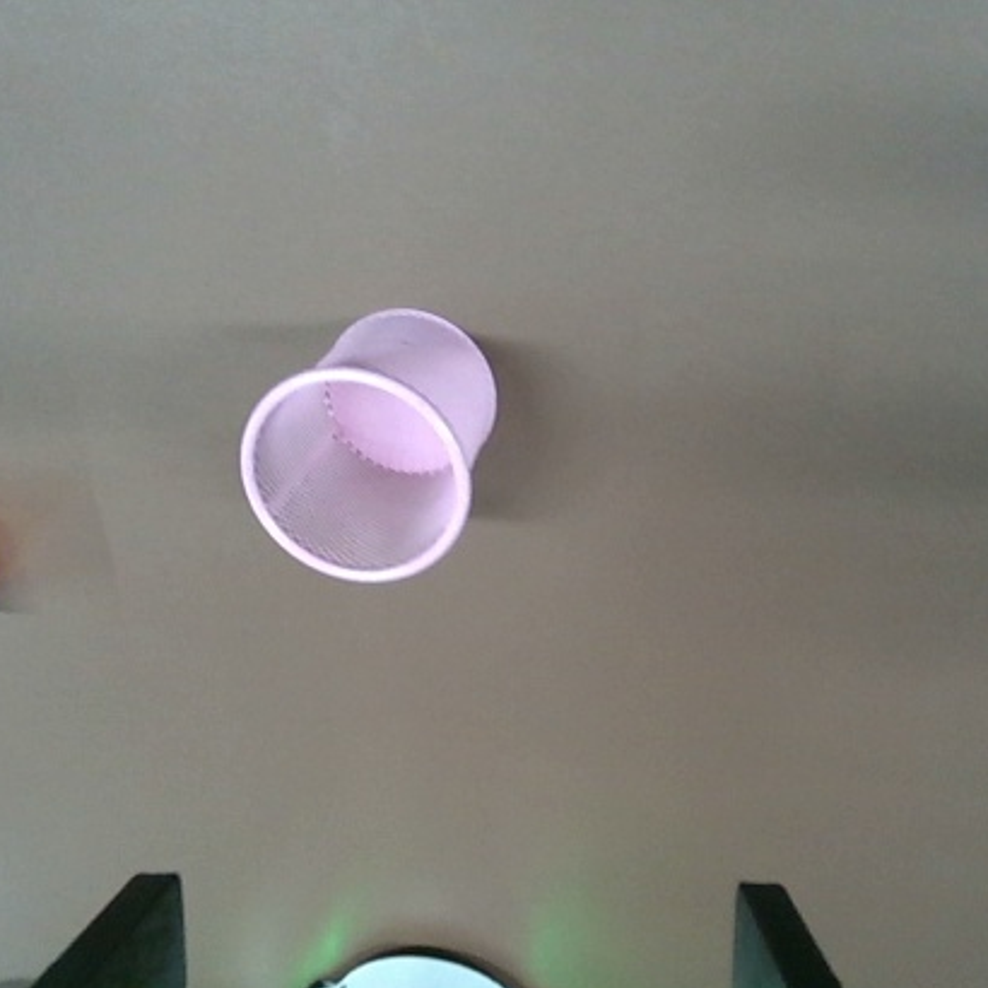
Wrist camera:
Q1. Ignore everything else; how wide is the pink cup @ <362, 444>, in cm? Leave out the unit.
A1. 8.4

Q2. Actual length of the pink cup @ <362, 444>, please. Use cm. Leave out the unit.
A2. 12.4

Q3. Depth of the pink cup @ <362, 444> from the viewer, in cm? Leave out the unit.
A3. 45.3

